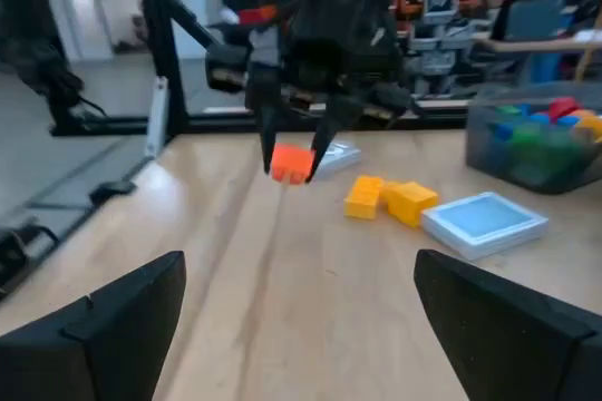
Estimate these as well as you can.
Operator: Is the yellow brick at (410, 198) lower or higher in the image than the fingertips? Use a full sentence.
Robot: The yellow brick at (410, 198) is higher in the image.
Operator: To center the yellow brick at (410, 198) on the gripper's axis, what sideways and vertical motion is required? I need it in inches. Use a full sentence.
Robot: To line the gripper up with the yellow brick at (410, 198) in its own frame, it should move 5.4 in to the right and 2.7 in down.
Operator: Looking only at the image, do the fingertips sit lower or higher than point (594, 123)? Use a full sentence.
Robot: In the image, the fingertips appear lower than point (594, 123).
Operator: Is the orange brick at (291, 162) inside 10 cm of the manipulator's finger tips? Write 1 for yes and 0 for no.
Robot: 0
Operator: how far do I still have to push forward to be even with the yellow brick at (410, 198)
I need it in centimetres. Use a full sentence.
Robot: The yellow brick at (410, 198) lies ahead of the gripper tips, along the gripper axis, by 24.9 cm.
